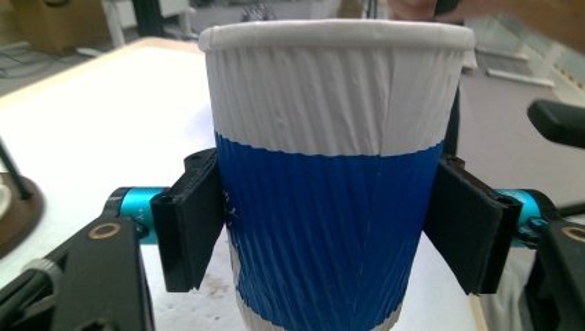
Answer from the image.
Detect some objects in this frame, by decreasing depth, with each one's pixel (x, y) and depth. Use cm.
- brown cardboard box: [51, 26]; 194.5 cm
- brown round wooden base: [22, 217]; 22.2 cm

